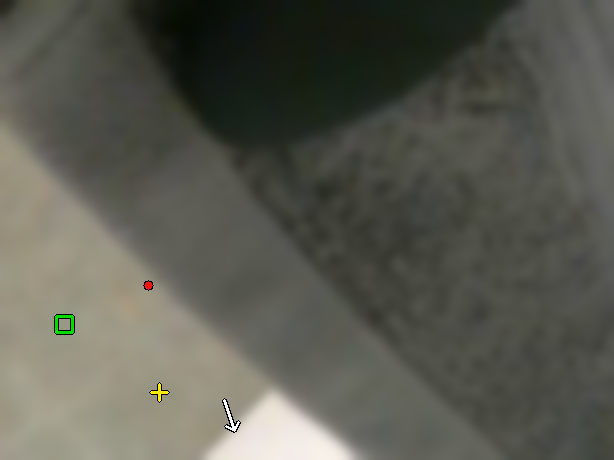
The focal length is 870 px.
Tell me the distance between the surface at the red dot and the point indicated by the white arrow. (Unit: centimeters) 15.3 centimeters
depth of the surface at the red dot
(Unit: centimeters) 74.8 centimeters
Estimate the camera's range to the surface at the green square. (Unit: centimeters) 73.1 centimeters
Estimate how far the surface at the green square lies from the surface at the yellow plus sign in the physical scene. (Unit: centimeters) 10.6 centimeters
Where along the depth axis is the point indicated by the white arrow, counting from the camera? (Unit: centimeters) 78.5 centimeters
